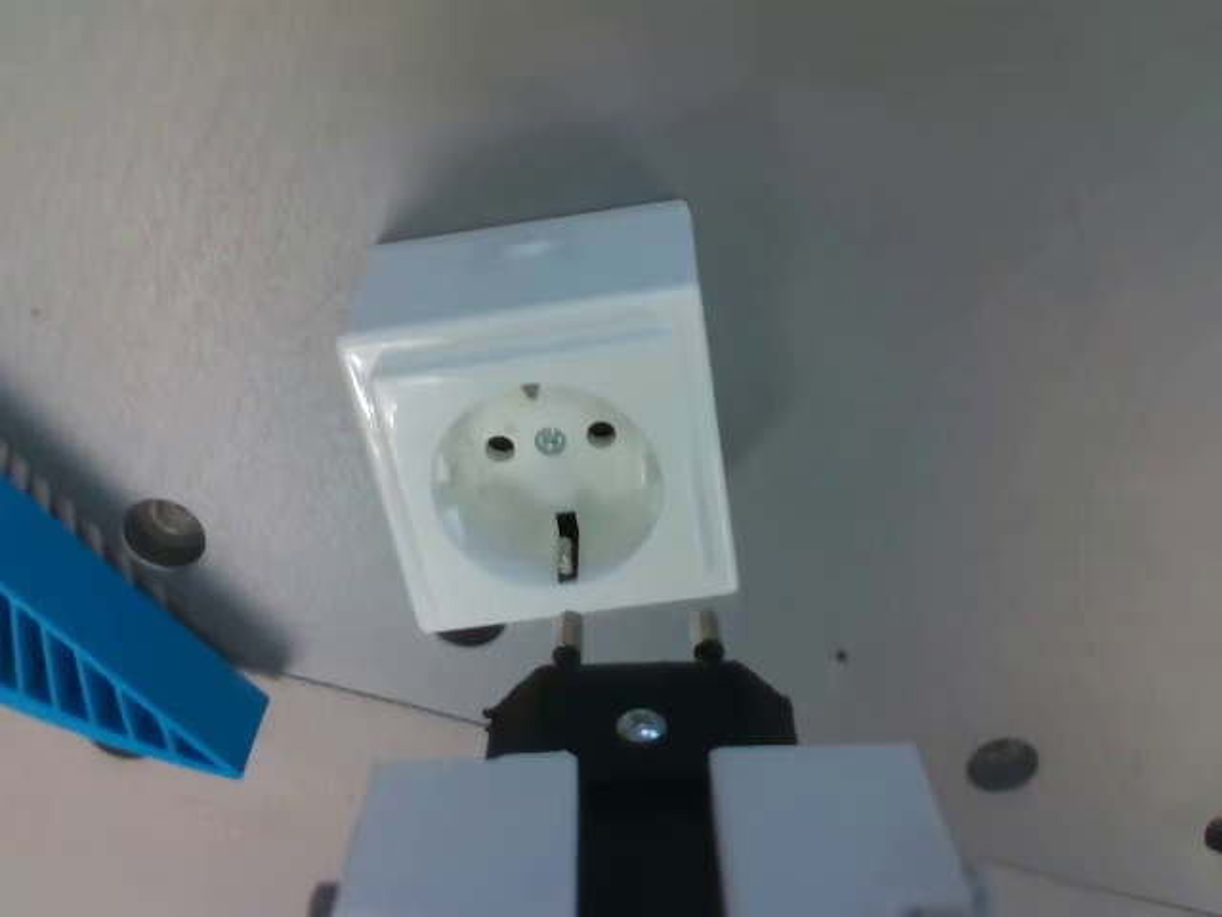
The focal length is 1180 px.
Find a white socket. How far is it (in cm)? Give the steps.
Position in the image: (527, 362)
Endpoints: (367, 444), (714, 396)
Apparent span = √((714 - 367)² + (444 - 396)²) = 350 px
Real span ≈ 5.8 cm
Depth = focal length × real span / apparent span = 1180 × 5.8 / 350 = 19.6 cm
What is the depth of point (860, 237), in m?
0.228
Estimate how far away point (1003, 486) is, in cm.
25.5
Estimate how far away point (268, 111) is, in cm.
21.6
